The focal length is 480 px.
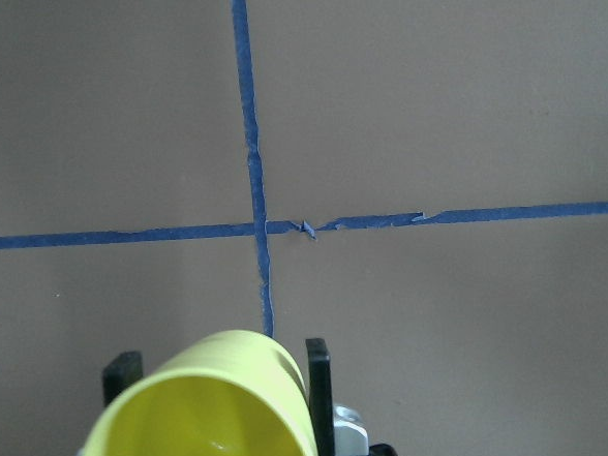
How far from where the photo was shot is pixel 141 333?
388 mm

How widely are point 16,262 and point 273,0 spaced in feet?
0.902

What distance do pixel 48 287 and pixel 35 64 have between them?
168 millimetres

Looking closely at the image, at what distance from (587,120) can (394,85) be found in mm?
145

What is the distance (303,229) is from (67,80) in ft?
0.648

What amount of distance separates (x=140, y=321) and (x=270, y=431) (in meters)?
0.220

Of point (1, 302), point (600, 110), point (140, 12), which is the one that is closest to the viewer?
point (140, 12)

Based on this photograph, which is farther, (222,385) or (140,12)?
(140,12)

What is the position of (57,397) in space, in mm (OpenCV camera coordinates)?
(-209, 144, 404)

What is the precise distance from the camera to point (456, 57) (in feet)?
1.097

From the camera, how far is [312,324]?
390 millimetres

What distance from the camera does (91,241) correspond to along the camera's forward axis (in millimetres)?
365

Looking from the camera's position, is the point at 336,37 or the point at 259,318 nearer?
the point at 336,37

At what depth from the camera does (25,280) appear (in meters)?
0.373

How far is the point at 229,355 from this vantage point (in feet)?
0.607

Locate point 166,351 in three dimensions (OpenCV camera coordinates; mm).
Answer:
(-113, 101, 393)

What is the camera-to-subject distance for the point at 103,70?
331 millimetres

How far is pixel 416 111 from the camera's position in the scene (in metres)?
0.344

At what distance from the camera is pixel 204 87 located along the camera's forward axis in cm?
33.6

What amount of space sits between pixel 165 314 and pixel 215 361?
223 mm

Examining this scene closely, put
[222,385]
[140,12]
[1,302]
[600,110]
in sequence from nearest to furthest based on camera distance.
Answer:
[222,385]
[140,12]
[600,110]
[1,302]

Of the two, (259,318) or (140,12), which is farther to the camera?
(259,318)

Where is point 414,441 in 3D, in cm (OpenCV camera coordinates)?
(9.8, 18.9, 42.4)
